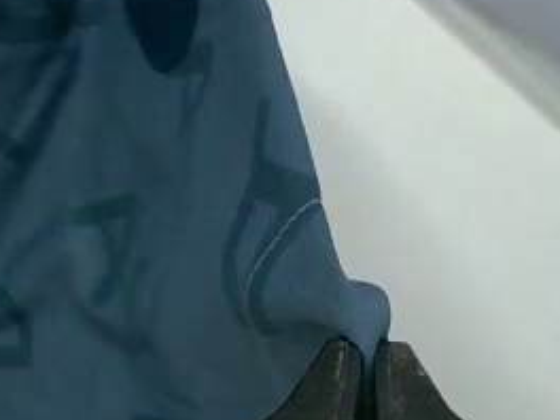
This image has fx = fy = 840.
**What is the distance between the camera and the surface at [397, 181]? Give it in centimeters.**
55.4 centimeters.

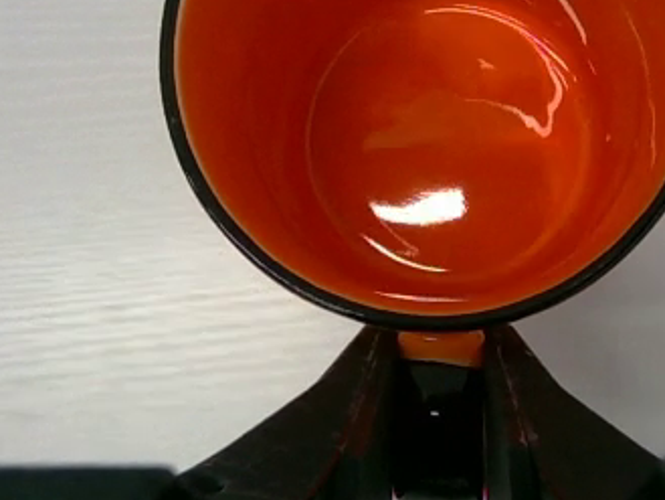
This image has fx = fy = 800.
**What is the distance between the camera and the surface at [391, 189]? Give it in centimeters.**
16.8 centimeters.

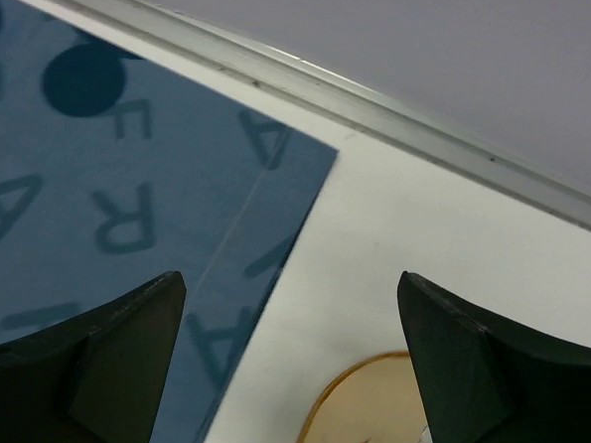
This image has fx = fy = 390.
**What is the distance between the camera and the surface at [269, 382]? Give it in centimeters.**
28.4 centimeters.

